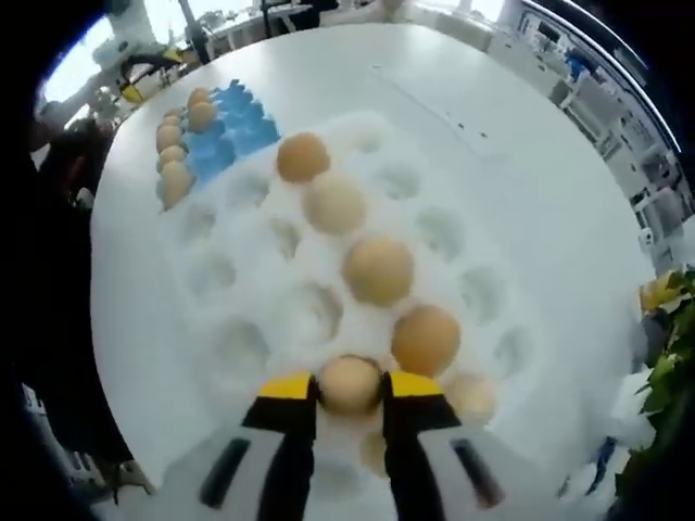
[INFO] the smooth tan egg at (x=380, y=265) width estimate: 3.9 centimetres
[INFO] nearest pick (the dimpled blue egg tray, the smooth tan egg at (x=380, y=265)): the smooth tan egg
